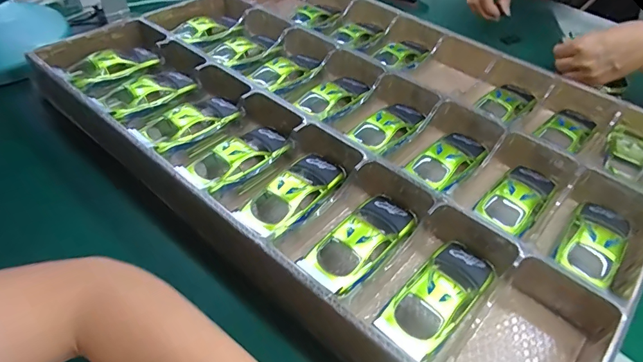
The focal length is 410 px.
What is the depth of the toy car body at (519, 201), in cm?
40.5
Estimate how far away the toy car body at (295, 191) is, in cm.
38.5
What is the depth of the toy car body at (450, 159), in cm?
43.7
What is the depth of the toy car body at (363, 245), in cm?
36.1
